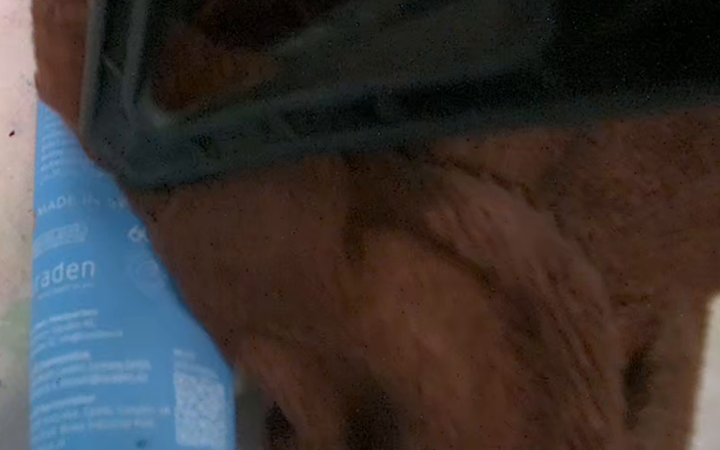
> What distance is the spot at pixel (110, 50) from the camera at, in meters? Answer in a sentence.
Measured from the camera, the spot at pixel (110, 50) is 0.071 meters away.
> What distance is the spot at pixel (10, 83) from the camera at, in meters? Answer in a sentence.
Measured from the camera, the spot at pixel (10, 83) is 0.126 meters away.
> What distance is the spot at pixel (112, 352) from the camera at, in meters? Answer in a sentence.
Measured from the camera, the spot at pixel (112, 352) is 0.082 meters away.
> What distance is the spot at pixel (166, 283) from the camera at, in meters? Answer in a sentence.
Measured from the camera, the spot at pixel (166, 283) is 0.087 meters away.
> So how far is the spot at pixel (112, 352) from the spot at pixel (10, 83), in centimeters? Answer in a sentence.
The distance separating the spot at pixel (112, 352) and the spot at pixel (10, 83) is roughly 7.8 centimeters.
